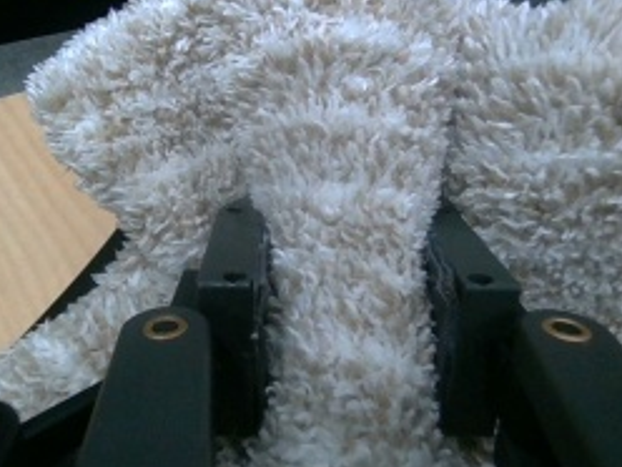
> Please report the distance between the lens and the surface at <575, 207>. Round it. Say it as you would aloud.
ten centimetres
> What's the camera depth reading for the surface at <540, 144>? Round it. Say it as you would aloud.
ten centimetres
> Which is the more faraway one, the surface at <194, 66> or the surface at <470, 465>?
the surface at <194, 66>
> distance camera the surface at <455, 171>
Round it. Say it as you would aloud.
eleven centimetres
> Report the depth value at the surface at <199, 3>. Round it. Say it as you would aloud.
eleven centimetres
> Work out how far the surface at <322, 277> is from the camera's viewpoint. Round it. Say it as you would aloud.
nine centimetres
